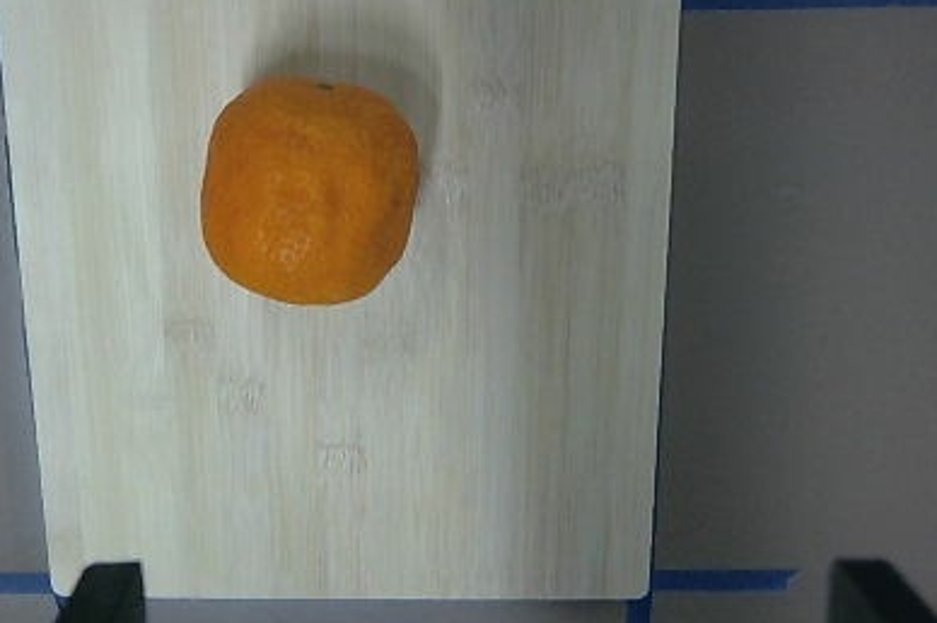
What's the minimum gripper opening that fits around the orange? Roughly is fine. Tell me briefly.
Something like 7 centimeters.
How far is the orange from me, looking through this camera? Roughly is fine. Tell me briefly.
34 centimeters or so.
